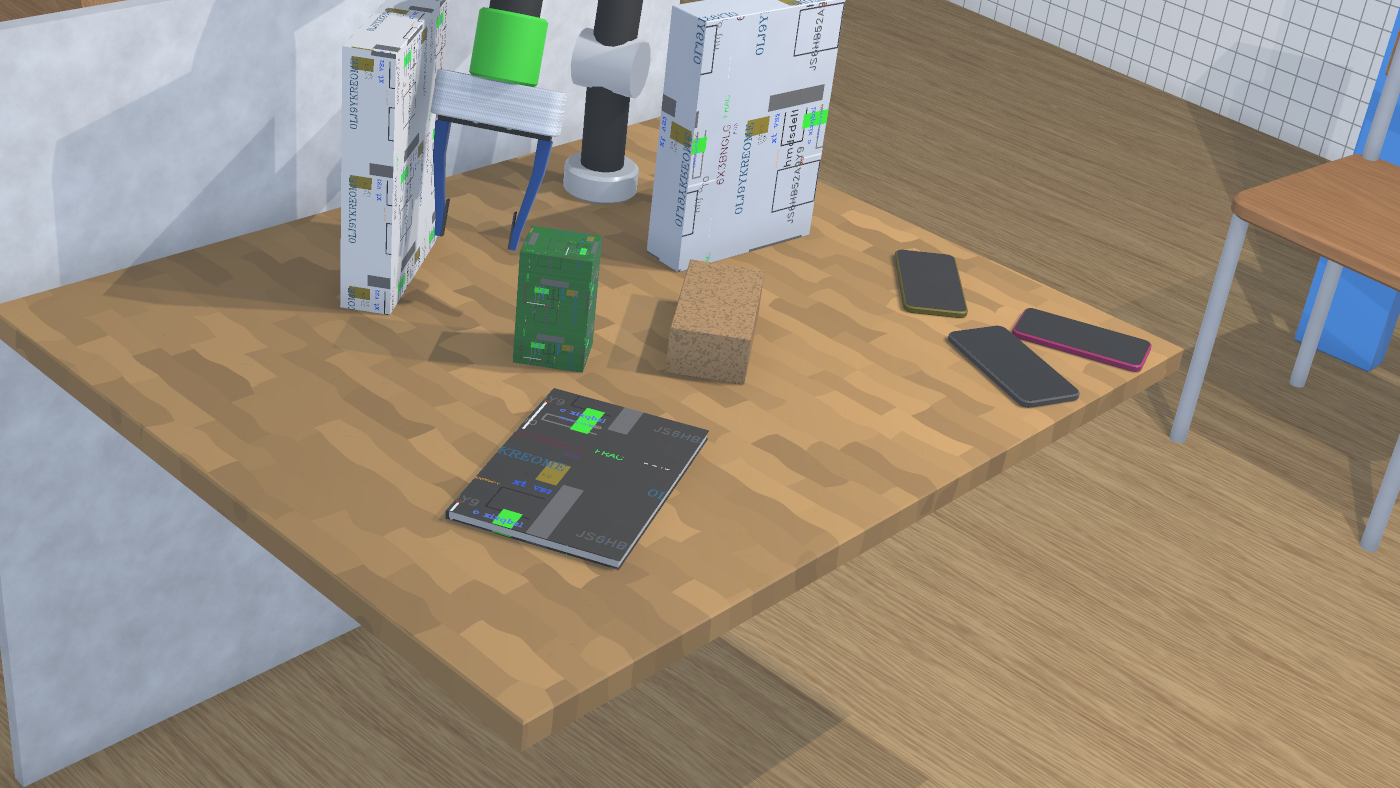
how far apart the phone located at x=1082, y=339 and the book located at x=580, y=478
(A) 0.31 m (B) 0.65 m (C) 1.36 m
(B) 0.65 m
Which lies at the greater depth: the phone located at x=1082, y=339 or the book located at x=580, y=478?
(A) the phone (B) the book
(A) the phone
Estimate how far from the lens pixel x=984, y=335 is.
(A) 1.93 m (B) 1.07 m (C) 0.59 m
(A) 1.93 m
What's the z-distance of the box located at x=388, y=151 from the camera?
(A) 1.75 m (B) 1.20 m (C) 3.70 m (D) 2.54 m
(A) 1.75 m
